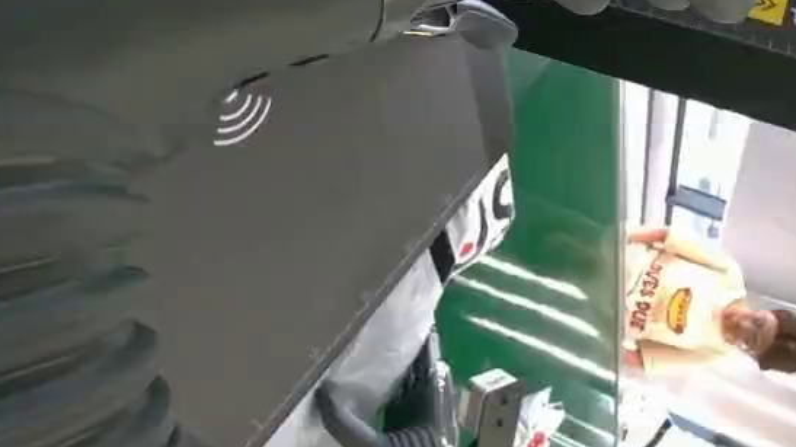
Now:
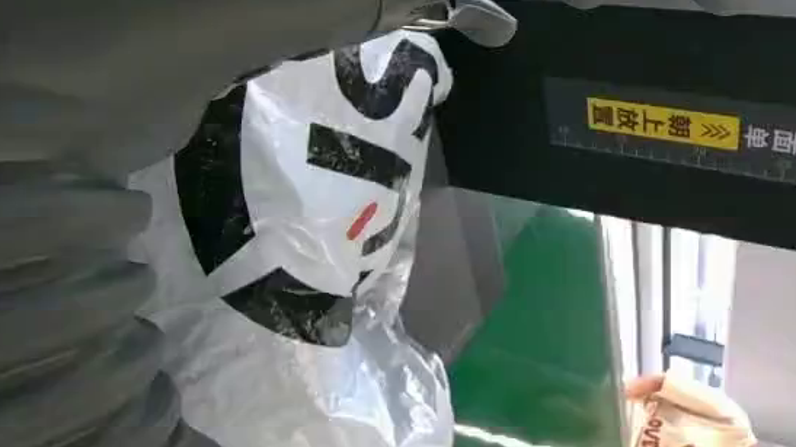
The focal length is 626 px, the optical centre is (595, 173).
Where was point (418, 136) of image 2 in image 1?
out of view
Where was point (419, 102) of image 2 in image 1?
out of view
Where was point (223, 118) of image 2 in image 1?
out of view
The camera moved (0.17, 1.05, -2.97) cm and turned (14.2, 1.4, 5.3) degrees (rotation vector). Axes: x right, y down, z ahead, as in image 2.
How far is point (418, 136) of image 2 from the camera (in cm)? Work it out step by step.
Same point in image 1: out of view, so can't triangulate
Depth by eye ≈ 28.9 cm
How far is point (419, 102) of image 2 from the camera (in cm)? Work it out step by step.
Same point in image 1: out of view, so can't triangulate
Depth by eye ≈ 28.2 cm
